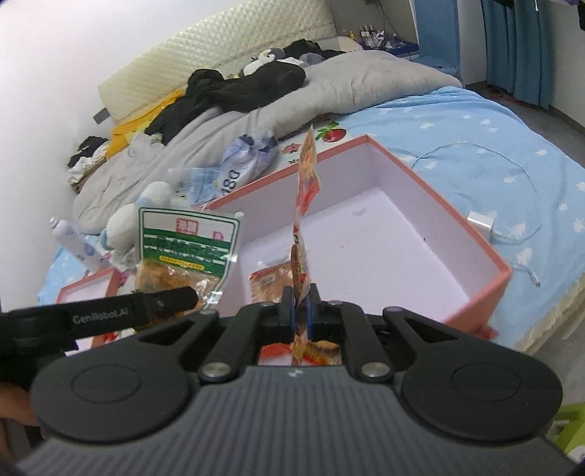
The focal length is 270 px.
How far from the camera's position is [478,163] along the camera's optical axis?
17.85 inches

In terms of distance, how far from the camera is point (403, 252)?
387mm

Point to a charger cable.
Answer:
(481, 225)

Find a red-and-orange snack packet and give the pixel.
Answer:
[306,190]

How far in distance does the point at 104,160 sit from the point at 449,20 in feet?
7.80

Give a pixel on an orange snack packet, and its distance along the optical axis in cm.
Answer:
[270,282], 42.5 cm

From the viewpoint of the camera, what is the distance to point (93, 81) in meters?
1.46

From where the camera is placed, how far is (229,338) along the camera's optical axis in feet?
0.23

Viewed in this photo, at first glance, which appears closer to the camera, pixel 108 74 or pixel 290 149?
pixel 290 149

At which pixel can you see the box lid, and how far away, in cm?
(88, 289), 59.7 cm

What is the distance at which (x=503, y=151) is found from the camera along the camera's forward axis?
0.45 metres

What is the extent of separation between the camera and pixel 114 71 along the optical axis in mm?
1480

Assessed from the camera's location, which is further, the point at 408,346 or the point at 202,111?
the point at 202,111

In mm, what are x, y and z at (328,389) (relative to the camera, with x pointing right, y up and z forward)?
(7, -34, 50)

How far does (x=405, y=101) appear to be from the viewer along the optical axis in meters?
0.68

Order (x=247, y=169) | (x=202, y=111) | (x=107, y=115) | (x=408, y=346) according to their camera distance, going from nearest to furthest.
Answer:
1. (x=408, y=346)
2. (x=247, y=169)
3. (x=202, y=111)
4. (x=107, y=115)

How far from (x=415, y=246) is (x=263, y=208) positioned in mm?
266

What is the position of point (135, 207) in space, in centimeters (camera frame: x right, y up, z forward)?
(-41.7, 5.1, 61.0)

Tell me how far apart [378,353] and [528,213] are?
1.510 ft

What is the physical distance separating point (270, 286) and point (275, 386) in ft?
1.23

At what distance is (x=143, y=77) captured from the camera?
59.81 inches

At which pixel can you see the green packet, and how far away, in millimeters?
(186, 237), 236 millimeters

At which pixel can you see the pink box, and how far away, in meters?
(490, 253), 0.214 meters
